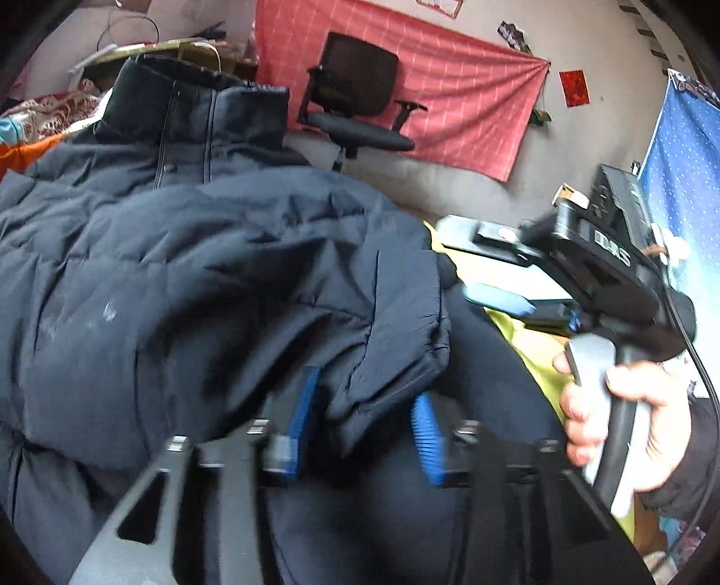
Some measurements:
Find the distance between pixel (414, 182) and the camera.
Roughly 172.3 cm from the viewpoint.

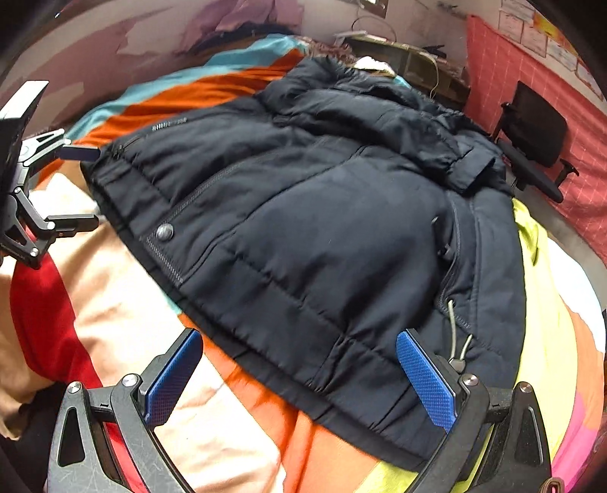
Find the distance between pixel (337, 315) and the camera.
Roughly 11.7 cm from the viewpoint.

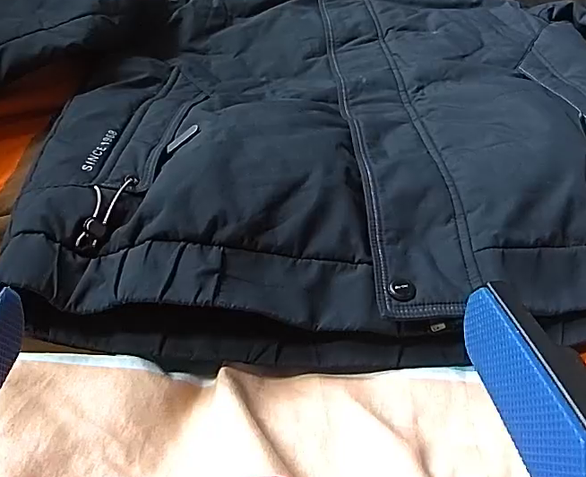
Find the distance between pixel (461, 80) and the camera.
Roughly 45.0 cm from the viewpoint.

